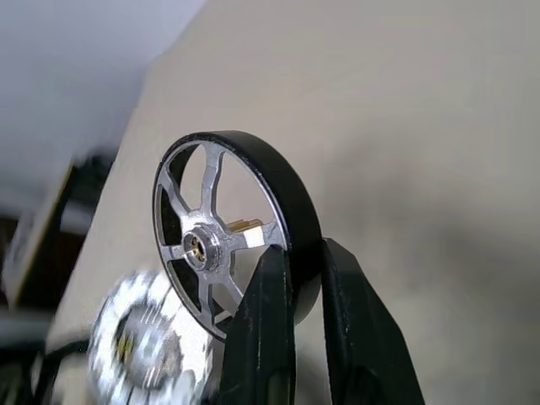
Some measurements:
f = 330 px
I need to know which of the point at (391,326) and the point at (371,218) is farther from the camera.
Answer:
the point at (371,218)
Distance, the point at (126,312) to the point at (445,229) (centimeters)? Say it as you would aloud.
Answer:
eighteen centimetres
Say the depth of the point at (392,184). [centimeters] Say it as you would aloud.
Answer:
fifteen centimetres
